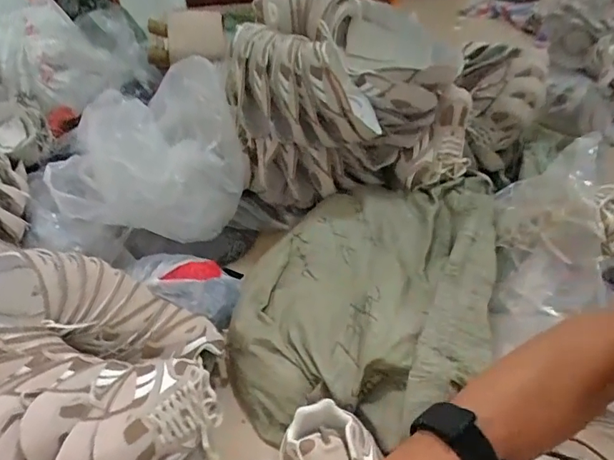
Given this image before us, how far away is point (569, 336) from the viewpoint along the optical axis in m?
0.305

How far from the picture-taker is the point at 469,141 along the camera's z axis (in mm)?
1193

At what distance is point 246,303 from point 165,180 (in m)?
0.335

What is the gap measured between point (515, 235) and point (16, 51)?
5.473ft

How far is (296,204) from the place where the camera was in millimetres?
1183

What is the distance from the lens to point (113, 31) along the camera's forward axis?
155.9 cm

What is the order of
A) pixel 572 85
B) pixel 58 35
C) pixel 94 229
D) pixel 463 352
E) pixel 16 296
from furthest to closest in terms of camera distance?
pixel 58 35 > pixel 572 85 > pixel 94 229 > pixel 16 296 > pixel 463 352

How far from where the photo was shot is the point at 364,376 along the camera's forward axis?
0.736m

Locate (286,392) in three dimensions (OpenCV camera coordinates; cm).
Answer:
(-3.4, 27.3, 78.4)

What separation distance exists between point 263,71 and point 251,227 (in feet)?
1.242

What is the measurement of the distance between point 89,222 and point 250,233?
37.8 cm

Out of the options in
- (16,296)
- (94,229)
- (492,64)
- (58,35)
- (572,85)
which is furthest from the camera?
(58,35)

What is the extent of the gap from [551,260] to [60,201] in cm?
106.8

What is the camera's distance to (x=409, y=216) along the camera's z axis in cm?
103.3

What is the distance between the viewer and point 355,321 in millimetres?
816

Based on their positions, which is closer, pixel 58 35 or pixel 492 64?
pixel 492 64

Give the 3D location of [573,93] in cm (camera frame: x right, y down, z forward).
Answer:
(87.3, -44.8, 152.8)

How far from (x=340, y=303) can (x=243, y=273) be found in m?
0.317

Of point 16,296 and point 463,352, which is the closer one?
point 463,352

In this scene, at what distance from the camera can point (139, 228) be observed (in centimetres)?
104.7

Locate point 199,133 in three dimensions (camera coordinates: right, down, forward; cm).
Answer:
(-25.7, -23.2, 111.7)

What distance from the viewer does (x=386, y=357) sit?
0.753m

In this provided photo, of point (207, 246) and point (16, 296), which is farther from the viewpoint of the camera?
point (207, 246)
